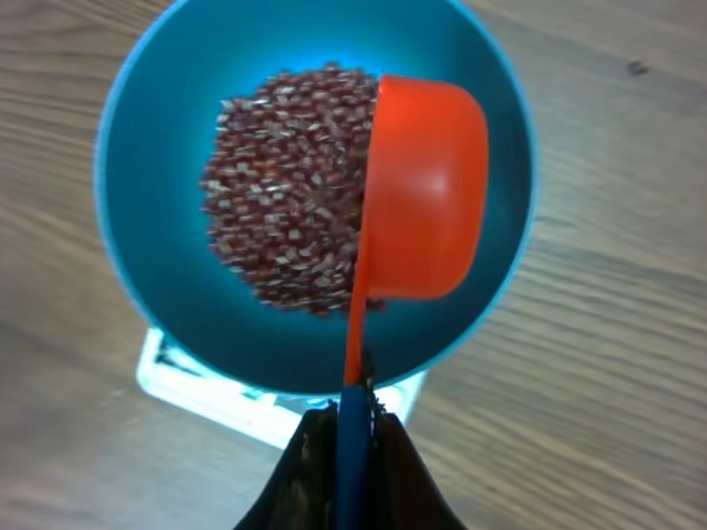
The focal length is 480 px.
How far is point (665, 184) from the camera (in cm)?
26.6
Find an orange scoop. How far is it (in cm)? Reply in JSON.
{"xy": [421, 184], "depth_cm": 11.8}
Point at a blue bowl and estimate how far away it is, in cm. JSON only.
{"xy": [134, 221], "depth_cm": 19.8}
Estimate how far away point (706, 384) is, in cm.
26.9
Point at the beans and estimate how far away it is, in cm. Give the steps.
Location: (289, 184)
Edge pixels: (268, 305), (296, 72)
Size in the image = √((296 − 268)² + (305 − 72)²) = 235 px
Actual size ≈ 11.4 cm
Depth = focal length × actual size ÷ size in the image = 480 × 11.4 ÷ 235 = 23.3 cm
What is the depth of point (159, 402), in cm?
29.3
